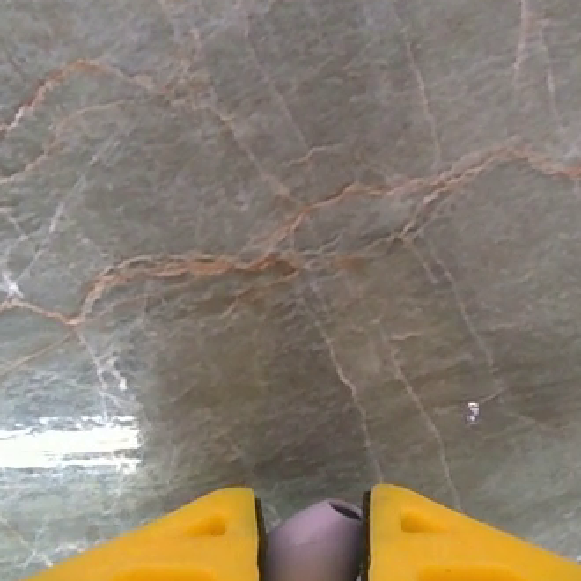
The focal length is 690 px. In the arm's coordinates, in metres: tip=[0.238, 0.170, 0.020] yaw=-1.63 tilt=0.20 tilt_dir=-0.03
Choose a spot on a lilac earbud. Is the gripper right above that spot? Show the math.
Lilac earbud: at (314, 576)
Spot straight below the gripper: (319, 522)
Offset right in the picture ≈ -0.001 m
Offset up in the picture ≈ -0.003 m
Picture right, in the arm's axes = (cos(yaw), sin(yaw)) = (cos(-1.63), sin(-1.63)) = (-0.059, -0.998)
Picture up, in the arm's axes = (-sin(yaw), cos(yaw)) = (0.998, -0.059)
Move = offset right × picture right + offset up × picture up = -0.001 × (-0.059, -0.998) + (-0.003) × (0.998, -0.059) = (-0.003, 0.001) m
New position = tip + move = (0.238, 0.170) + (-0.003, 0.001) = (0.235, 0.171) m
Distance to move = √((-0.003)² + 0.001²) = 0.003 m
Lined up (within 0.02 m)? 0.003 < 0.02, so yes
